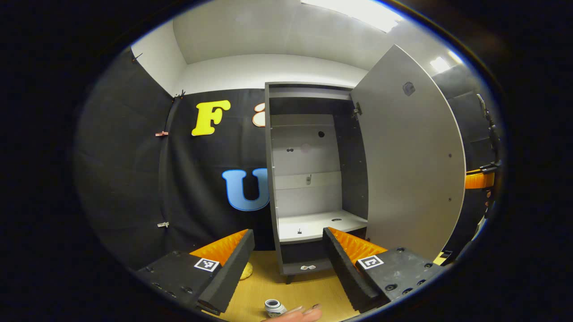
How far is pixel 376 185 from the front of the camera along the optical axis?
0.425 m

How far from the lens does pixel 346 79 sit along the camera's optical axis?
4.077ft

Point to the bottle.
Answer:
(274,307)

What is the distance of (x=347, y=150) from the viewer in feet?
2.145

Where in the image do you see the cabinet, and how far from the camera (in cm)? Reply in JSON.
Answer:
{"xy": [313, 178], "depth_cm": 74.1}

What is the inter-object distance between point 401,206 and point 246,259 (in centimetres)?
41.7

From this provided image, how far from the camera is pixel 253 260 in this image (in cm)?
67.0

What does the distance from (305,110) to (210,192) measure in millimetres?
806

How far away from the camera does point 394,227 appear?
0.303 meters

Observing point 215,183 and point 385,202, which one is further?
point 215,183

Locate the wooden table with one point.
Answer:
[309, 286]

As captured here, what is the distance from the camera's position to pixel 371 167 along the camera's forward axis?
0.455 m

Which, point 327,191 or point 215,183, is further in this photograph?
point 215,183

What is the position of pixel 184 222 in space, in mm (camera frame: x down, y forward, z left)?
(480, 750, 716)

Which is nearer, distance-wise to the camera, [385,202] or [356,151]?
[385,202]

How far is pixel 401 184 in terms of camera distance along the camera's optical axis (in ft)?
0.998

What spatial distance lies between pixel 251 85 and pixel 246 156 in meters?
0.714

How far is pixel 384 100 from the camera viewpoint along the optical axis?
33.0 cm

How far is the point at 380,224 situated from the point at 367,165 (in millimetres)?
259

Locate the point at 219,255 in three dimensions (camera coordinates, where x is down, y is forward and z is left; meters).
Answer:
(0.085, 0.084, 0.053)
